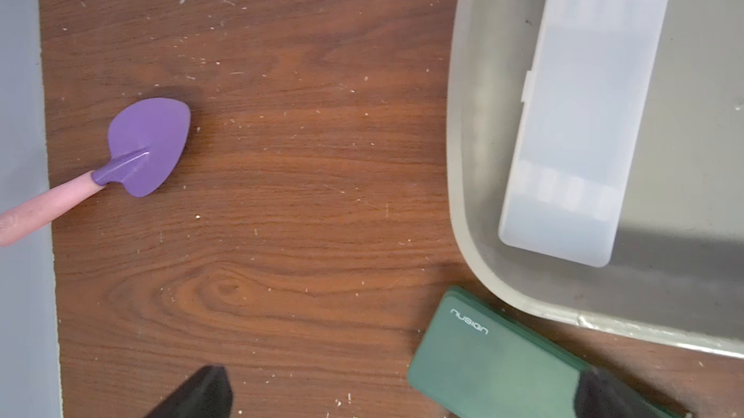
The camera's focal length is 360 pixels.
How far is the purple trowel seen at <147, 146> beyond where the jaws currently end, along the gripper axis in inches?
It's 8.7 in.
does the gripper need to shift left to line up with the purple trowel seen at <147, 146>
Answer yes or no.
yes
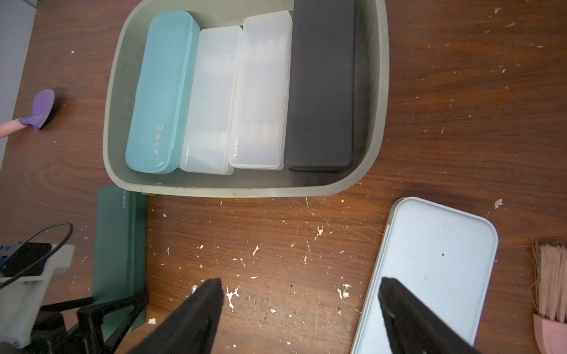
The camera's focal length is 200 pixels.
How far is the black case seen at <321, 92> beyond where the jaws currently end, along the gripper axis in inches?
It's 6.7 in.
does the gripper need to shift left to line up with the black case seen at <321, 92>
Answer yes or no.
no
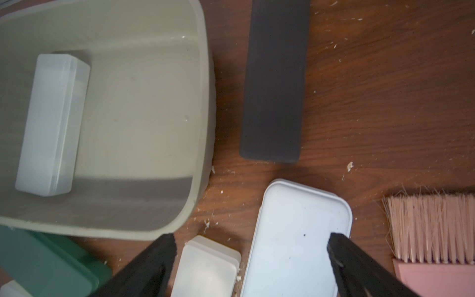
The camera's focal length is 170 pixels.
How far is the pale blue case seen at <295, 231> beyond where the jaws currently end, along the gripper axis in inches?
It's 2.2 in.
does the gripper need to shift left to line up with the pale blue case seen at <295, 231>
Answer yes or no.
no
